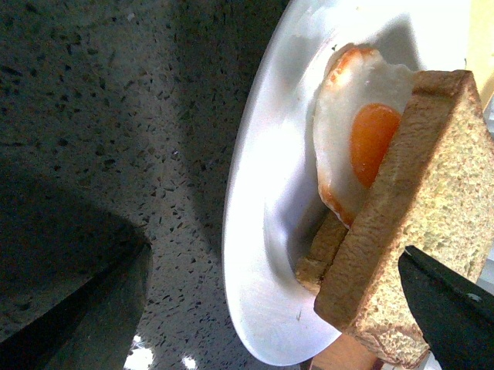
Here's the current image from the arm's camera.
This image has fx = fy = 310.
- the egg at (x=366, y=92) lateral offset relative to the gripper: 0.05 m to the right
- fingertip distance (the white plate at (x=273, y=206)): 0.04 m
- tool tip to the egg along axis: 0.07 m
